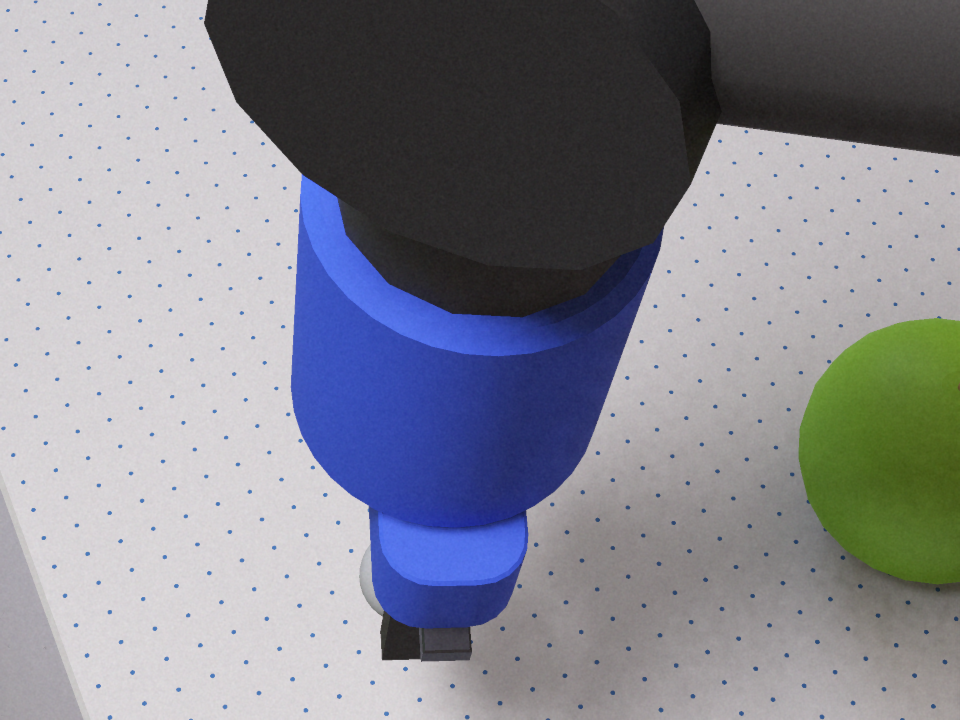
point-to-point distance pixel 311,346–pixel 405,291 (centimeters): 3.9
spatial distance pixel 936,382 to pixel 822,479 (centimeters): 4.5
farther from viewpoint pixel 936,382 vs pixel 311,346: pixel 936,382
